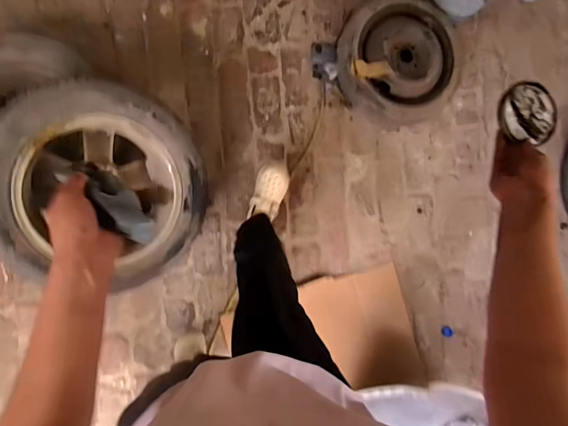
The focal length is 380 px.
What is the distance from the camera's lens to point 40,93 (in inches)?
35.31

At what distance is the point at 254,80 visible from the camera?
1.396m

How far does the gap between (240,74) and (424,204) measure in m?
0.841

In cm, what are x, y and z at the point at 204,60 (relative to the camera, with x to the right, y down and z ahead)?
(-27.8, -53.2, 136.3)

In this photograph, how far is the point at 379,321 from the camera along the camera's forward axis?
1454mm

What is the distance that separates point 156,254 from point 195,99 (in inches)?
22.90

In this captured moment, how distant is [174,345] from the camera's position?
1.282 metres

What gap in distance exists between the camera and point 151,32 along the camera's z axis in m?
1.329

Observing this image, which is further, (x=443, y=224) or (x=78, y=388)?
(x=443, y=224)

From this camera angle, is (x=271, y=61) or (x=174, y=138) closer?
(x=174, y=138)

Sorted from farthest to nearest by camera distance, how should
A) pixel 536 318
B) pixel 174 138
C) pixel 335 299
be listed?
pixel 335 299, pixel 174 138, pixel 536 318

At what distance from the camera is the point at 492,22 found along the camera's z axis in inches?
61.82

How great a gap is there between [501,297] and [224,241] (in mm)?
1029

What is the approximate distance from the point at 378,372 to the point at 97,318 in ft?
4.337

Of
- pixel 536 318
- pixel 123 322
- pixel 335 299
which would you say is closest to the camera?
pixel 536 318

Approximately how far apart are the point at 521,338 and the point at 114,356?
1.260 m

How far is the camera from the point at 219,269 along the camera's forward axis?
135.7cm

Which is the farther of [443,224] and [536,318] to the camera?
[443,224]

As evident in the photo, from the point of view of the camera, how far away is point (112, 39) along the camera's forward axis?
4.277 feet

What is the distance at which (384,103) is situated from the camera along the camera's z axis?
139.6cm

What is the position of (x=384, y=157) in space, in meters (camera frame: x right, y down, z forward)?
(0.374, -0.204, 1.473)

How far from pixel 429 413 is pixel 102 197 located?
4.428 feet

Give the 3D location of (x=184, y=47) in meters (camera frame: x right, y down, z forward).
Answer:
(-0.346, -0.572, 1.350)
